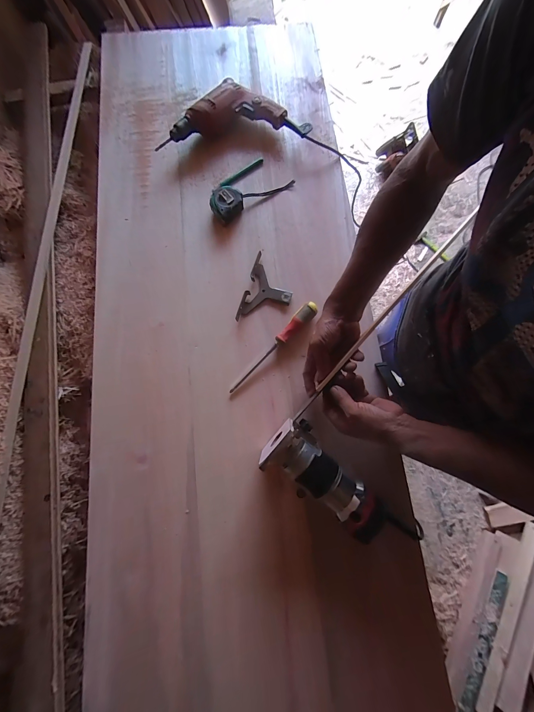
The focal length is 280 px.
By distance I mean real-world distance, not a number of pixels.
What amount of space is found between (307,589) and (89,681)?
0.362 metres

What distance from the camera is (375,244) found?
416 millimetres

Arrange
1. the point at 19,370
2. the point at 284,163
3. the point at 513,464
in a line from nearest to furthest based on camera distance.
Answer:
the point at 513,464 < the point at 19,370 < the point at 284,163

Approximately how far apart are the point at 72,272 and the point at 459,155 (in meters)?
0.718

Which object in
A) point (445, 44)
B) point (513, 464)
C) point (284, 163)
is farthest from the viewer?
point (445, 44)

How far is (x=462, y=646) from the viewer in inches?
39.91

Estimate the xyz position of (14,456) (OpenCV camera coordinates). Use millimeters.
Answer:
(-470, 183, 541)

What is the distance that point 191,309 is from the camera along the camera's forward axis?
58.0cm

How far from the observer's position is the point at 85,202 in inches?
27.57

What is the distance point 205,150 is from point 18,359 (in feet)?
1.994

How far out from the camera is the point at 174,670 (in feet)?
1.544

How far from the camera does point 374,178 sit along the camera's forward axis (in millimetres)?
1499

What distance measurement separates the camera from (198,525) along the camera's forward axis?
51.1 cm

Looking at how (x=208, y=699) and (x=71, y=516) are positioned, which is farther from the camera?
(x=71, y=516)

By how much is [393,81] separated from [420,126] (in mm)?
364

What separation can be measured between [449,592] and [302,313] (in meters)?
1.296

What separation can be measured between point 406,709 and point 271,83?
1.296 meters

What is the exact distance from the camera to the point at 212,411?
1.751ft

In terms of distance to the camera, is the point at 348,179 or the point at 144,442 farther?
the point at 348,179

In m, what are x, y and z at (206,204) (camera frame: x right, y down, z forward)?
(-0.134, -0.343, 0.612)

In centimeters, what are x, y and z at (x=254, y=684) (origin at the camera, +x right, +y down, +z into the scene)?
(-1.9, 53.3, 47.5)

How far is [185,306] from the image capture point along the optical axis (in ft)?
1.907

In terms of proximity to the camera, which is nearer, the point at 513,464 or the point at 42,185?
the point at 513,464
